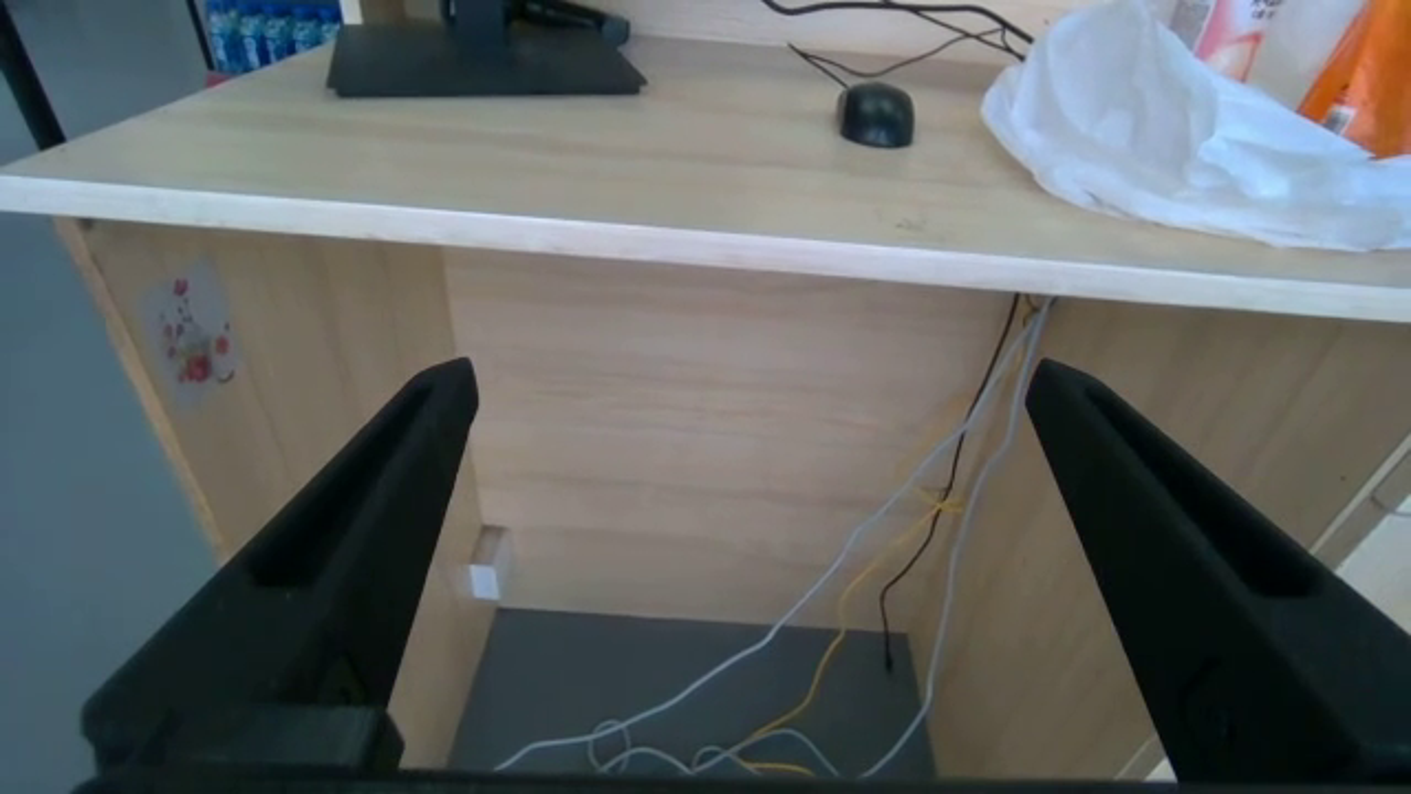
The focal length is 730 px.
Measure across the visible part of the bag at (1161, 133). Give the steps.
Real size ≈ 23.0 cm
Edge pixels: (1031, 57), (1357, 250)
Apparent size = sqrt((1357 - 1031)^2 + (250 - 57)^2) = 379 px
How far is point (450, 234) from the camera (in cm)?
35.9
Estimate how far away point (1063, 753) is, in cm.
82.0
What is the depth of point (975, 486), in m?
1.058
